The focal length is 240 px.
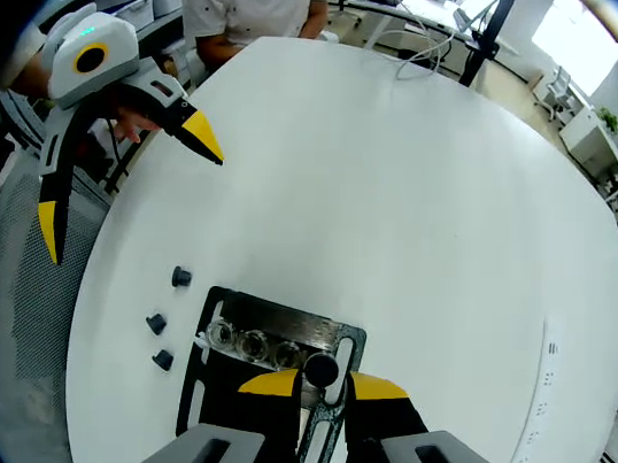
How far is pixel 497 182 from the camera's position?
0.871ft

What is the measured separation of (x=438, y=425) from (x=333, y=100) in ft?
1.325

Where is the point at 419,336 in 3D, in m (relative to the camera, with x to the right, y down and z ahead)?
(0.099, 0.092, 0.187)

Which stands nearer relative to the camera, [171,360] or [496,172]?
[171,360]

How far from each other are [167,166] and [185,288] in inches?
6.12

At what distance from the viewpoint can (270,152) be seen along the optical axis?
0.852ft

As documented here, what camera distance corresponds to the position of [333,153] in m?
0.261

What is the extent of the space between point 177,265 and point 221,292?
0.185 ft

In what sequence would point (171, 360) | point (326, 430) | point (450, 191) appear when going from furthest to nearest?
point (450, 191), point (171, 360), point (326, 430)

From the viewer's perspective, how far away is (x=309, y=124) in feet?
0.918

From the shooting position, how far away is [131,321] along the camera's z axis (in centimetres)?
18.1

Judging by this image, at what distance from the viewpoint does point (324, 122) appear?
28.3 centimetres

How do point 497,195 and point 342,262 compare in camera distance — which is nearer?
point 342,262

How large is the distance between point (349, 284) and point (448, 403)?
15.6 cm

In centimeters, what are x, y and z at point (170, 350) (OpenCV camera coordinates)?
(-12.6, 10.3, 17.4)

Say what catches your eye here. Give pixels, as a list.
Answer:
- vials [249, 340]
- vise [335, 340]
- stopper [321, 370]

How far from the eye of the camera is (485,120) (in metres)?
0.327

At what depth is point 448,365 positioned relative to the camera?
0.571 ft
